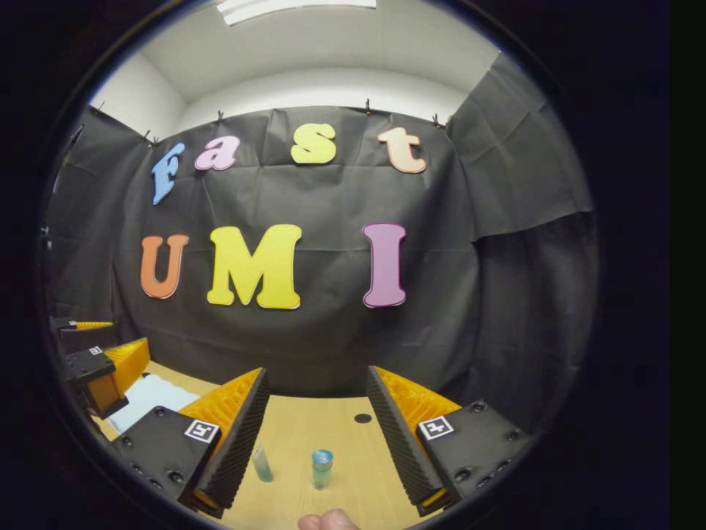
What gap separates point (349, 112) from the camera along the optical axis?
89.8 cm

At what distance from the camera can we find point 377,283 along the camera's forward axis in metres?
0.753

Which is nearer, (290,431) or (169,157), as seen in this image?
(290,431)

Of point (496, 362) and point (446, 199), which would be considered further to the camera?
point (446, 199)

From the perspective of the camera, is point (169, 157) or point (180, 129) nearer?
point (169, 157)

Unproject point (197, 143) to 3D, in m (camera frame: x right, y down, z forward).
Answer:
(-0.765, -0.725, 0.845)

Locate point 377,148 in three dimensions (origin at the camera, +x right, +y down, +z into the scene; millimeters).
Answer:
(125, -569, 895)

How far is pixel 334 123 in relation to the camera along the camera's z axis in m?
0.873

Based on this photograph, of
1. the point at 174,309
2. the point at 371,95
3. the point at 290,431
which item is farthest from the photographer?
the point at 371,95

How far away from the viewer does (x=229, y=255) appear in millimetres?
738

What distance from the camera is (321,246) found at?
75.8cm

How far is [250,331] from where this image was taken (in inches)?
27.75

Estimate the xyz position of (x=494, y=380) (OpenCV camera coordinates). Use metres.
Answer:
(0.613, 0.524, 0.723)

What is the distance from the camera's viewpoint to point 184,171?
32.43 inches

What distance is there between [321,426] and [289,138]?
1.199 metres

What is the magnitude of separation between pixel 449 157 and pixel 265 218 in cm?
93.3

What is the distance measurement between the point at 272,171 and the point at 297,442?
103.2cm

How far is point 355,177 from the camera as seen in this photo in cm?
84.3

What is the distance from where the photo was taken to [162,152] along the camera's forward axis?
0.853 m

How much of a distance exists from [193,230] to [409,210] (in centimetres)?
85.6

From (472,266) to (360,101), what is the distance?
1198 millimetres

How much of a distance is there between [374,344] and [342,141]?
90.4cm

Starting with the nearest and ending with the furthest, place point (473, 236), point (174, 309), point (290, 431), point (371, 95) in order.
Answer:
point (290, 431) < point (174, 309) < point (473, 236) < point (371, 95)
